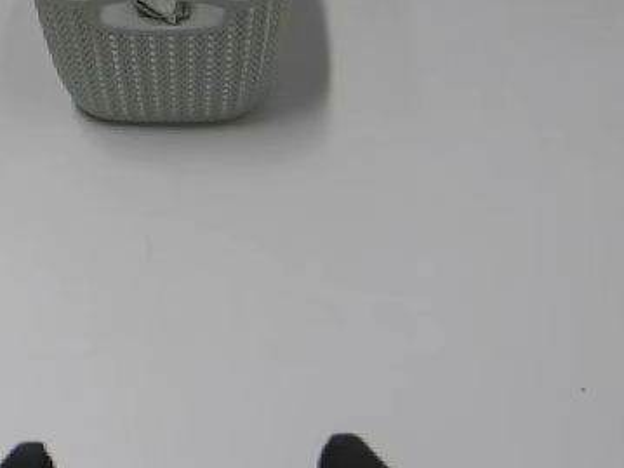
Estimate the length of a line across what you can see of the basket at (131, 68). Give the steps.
Real span ≈ 13.1 cm
Edges: (46, 33), (280, 33)
Apparent span = 280 − 46 = 234 px
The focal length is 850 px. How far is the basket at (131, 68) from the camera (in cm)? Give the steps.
Distance from the camera = focal length × real span / apparent span = 850 × 13.1 / 234 = 47.6 cm
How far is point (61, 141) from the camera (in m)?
0.510
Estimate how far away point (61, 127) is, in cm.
51.8
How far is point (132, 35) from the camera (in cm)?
46.0
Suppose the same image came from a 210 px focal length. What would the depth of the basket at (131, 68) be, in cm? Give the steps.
Distance from the camera = focal length × real span / apparent span = 210 × 13.1 / 234 = 11.8 cm
